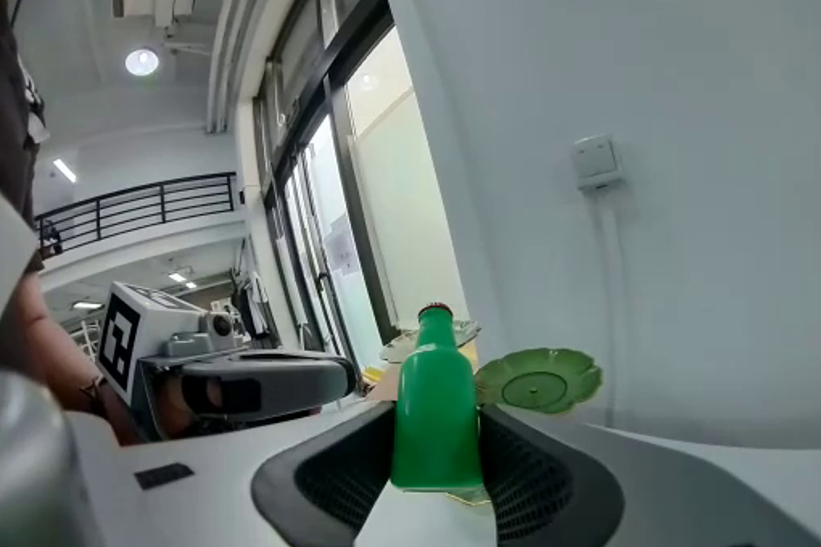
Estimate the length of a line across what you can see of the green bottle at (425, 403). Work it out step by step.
Real size ≈ 3.3 cm
Edge pixels: (396, 403), (475, 403)
Size in the image = 475 − 396 = 79 px
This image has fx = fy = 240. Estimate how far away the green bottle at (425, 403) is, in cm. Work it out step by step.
Distance from the camera = focal length × real size / size in the image = 240 × 3.3 / 79 = 10.0 cm
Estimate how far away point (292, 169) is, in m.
2.136
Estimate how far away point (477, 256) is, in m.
0.597
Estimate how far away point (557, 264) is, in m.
0.483
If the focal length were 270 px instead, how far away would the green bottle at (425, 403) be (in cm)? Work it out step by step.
Distance from the camera = focal length × real size / size in the image = 270 × 3.3 / 79 = 11.3 cm
